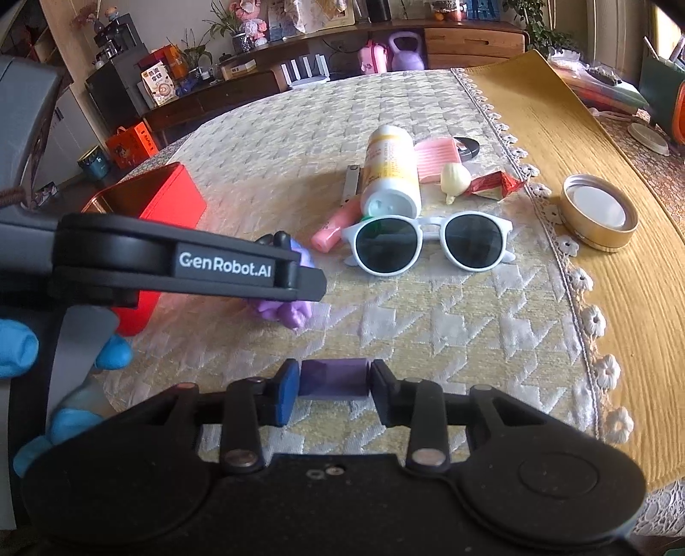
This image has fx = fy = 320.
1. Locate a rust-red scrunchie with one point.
I can't find the rust-red scrunchie in this picture.
